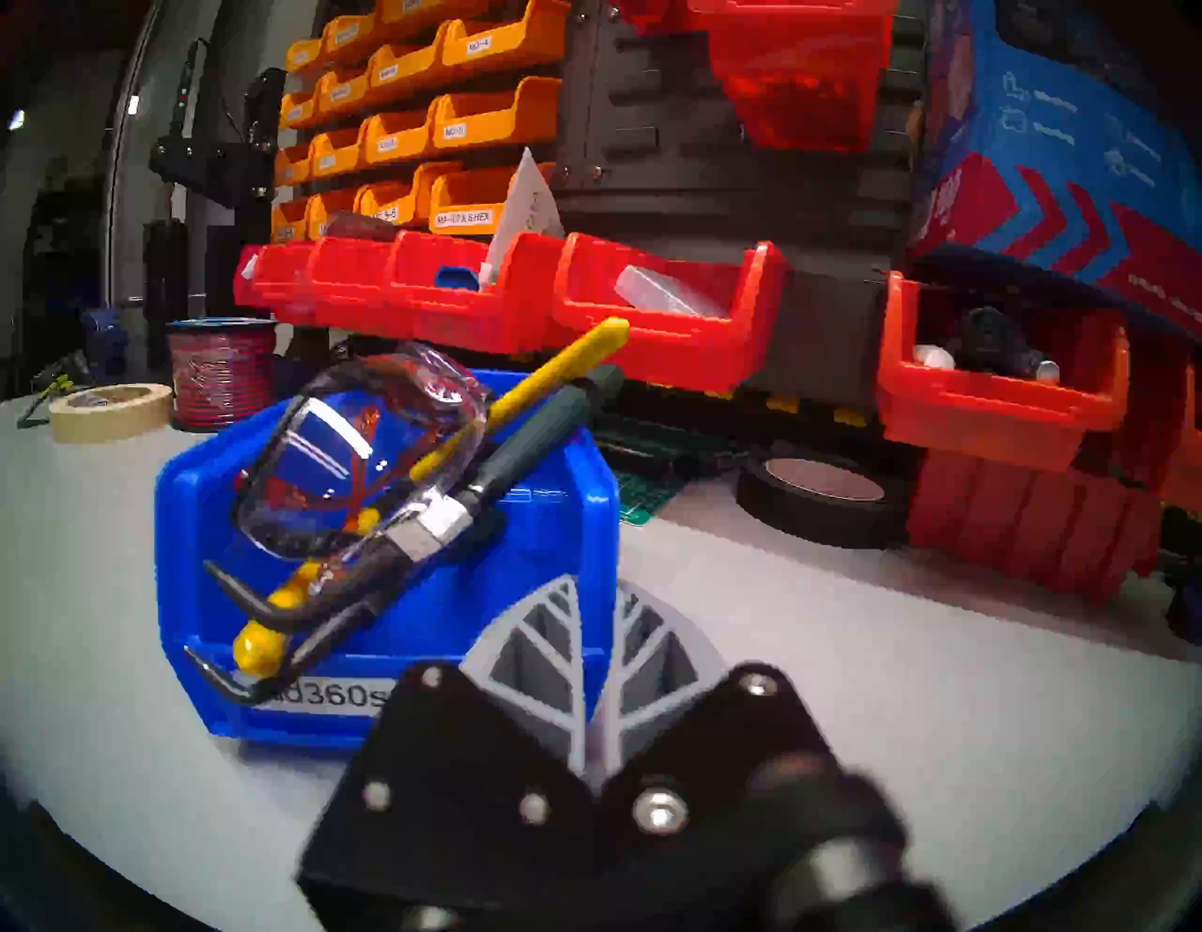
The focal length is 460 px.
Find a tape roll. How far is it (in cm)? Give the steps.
Position in the image: (815, 496)
Opposite edges: (738, 481), (906, 516)
Size in pixels = sqrt((906 - 738)^2 + (516 - 481)^2) = 172 px
True size ≈ 10.4 cm
Depth = focal length * true size / size in pixels = 460 * 10.4 / 172 = 27.8 cm
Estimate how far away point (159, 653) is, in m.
0.12
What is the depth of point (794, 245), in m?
0.34
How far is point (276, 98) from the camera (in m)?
0.41
